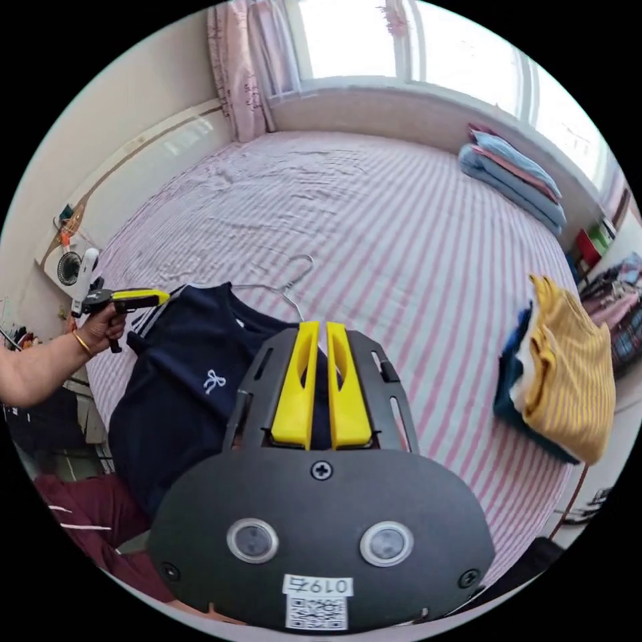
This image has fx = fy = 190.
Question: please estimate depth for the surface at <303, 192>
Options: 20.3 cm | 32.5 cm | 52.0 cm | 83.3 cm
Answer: 52.0 cm

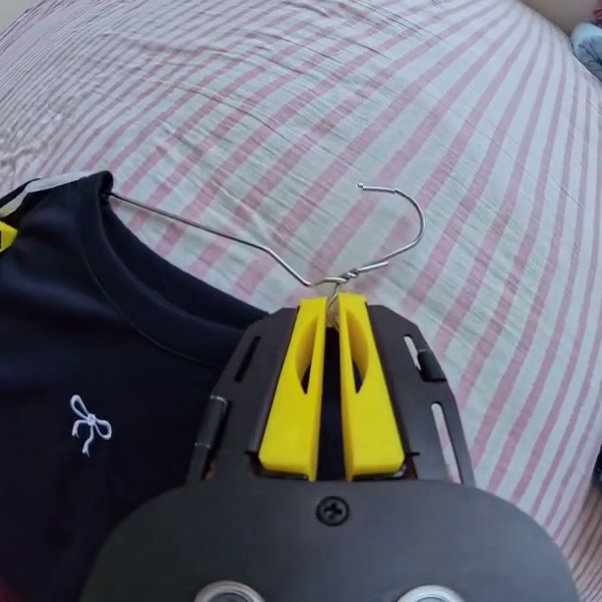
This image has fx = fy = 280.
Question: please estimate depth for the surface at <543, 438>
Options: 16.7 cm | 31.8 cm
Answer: 16.7 cm

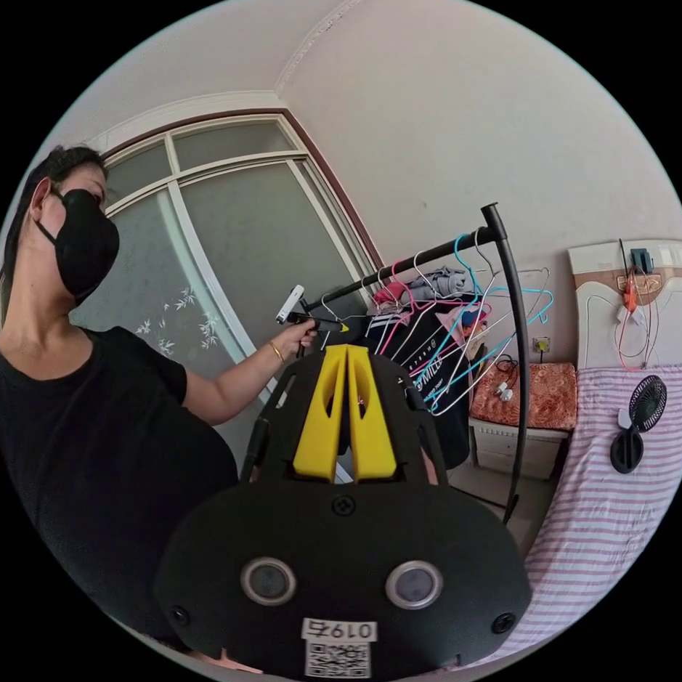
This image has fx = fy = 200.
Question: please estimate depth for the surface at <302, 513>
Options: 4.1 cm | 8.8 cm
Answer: 4.1 cm

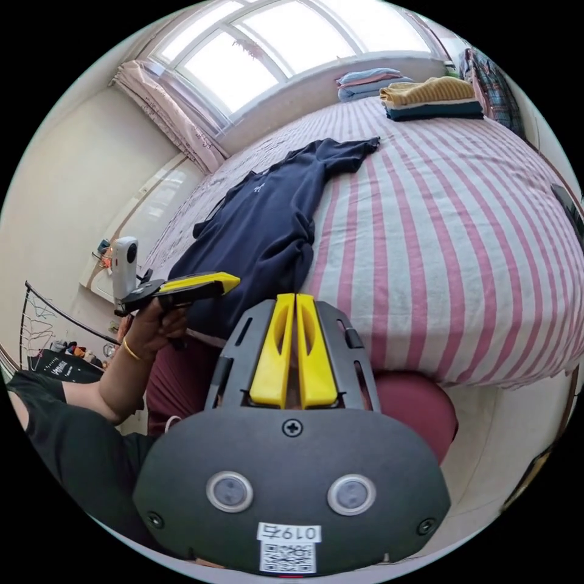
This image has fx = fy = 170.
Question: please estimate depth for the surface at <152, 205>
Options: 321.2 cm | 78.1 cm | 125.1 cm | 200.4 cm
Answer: 125.1 cm

